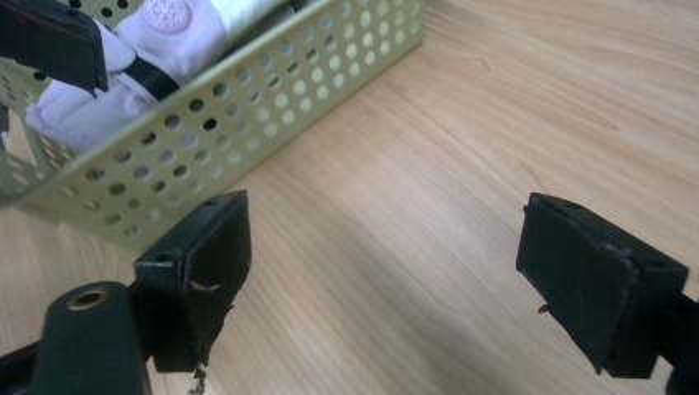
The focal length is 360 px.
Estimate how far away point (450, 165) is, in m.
0.23
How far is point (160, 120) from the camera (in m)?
0.18
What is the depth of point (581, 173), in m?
0.21
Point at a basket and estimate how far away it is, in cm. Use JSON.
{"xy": [119, 191], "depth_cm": 19.0}
